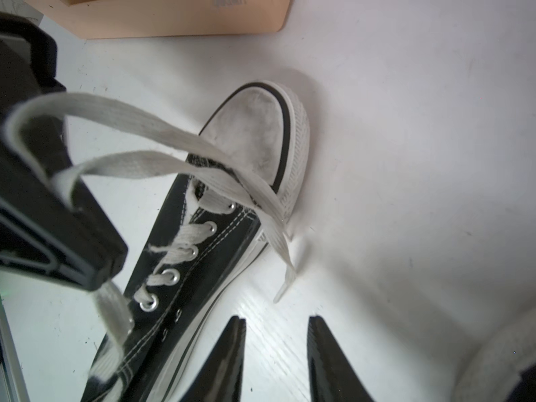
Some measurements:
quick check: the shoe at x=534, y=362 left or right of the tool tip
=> right
